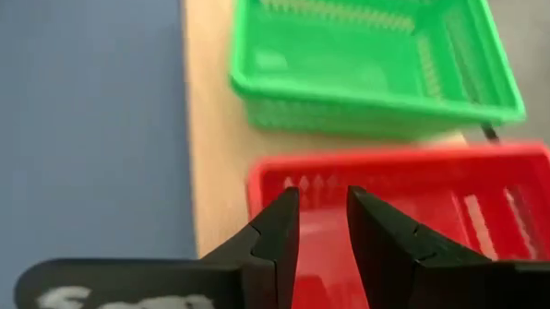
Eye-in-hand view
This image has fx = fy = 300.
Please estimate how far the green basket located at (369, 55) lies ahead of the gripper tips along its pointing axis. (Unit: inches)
5.0in
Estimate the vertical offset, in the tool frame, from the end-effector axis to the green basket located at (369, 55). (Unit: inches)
up by 1.6in
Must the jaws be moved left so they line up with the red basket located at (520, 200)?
no
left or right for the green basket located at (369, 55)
right
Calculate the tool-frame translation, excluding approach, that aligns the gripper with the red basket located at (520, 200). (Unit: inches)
right by 3.9in, down by 0.8in
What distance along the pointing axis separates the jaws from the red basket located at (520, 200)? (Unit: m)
0.029m
